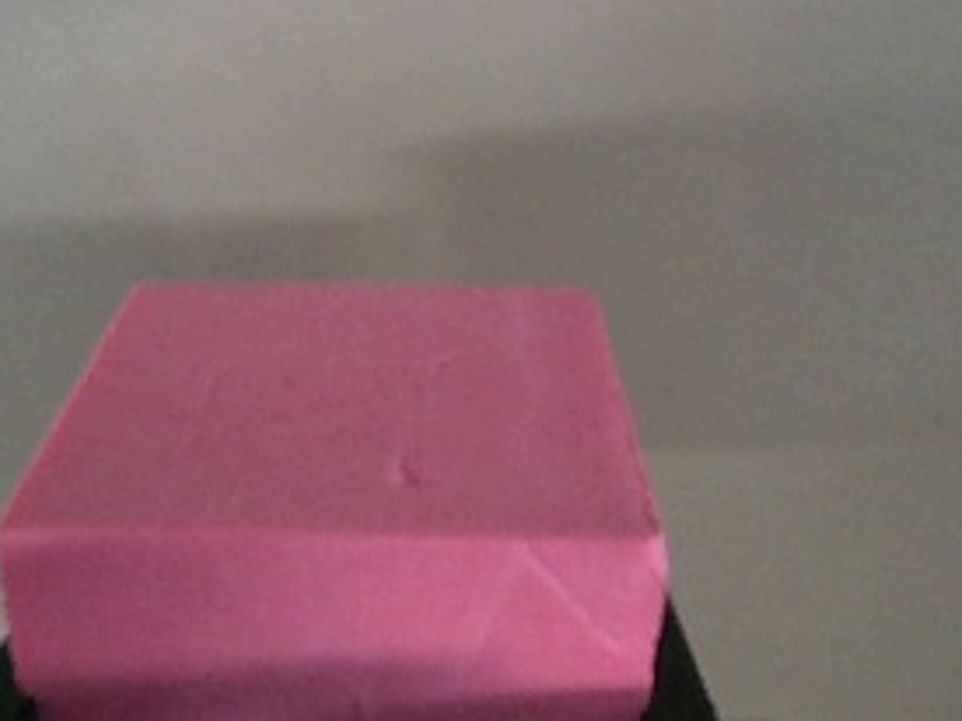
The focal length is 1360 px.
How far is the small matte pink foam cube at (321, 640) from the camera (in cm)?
12.4
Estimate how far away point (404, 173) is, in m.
0.233
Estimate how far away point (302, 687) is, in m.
0.124
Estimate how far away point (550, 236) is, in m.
0.237
